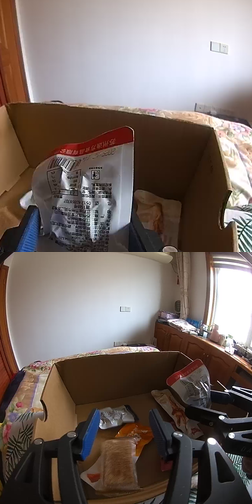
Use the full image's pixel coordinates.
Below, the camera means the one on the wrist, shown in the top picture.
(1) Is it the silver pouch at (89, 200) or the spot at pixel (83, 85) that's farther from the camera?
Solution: the spot at pixel (83, 85)
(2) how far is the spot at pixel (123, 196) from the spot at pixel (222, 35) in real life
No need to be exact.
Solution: 1.9 meters
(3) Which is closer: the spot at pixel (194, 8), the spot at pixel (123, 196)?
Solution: the spot at pixel (123, 196)
